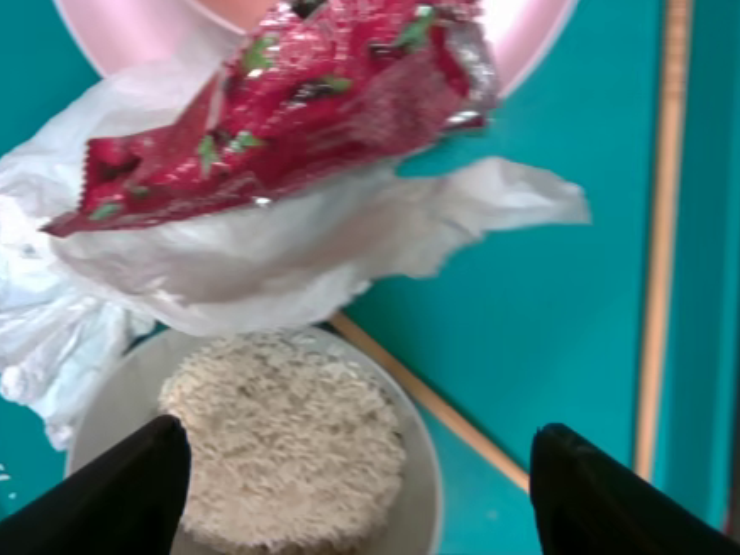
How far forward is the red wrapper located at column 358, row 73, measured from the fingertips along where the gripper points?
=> 7.4 cm.
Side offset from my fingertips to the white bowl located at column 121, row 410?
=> Left 8.1 cm.
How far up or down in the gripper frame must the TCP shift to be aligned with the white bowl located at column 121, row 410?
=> Down 5.7 cm.
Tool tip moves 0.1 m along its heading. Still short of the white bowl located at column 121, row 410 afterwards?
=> No.
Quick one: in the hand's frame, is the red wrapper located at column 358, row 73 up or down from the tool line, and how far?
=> Up 5.2 cm.
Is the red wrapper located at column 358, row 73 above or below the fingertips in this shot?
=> Above.
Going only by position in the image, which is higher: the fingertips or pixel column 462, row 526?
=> The fingertips.
